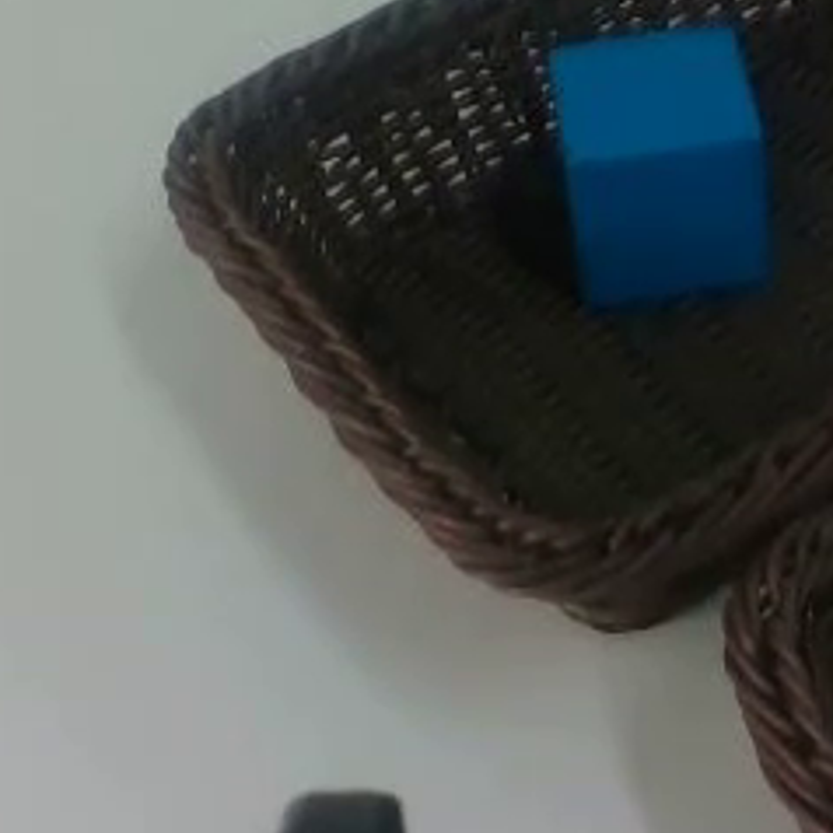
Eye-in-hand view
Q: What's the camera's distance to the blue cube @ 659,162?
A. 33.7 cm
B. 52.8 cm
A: B
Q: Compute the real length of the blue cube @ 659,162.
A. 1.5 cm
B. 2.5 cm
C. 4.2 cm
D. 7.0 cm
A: D
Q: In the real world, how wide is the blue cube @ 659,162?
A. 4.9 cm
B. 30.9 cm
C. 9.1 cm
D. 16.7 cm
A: A
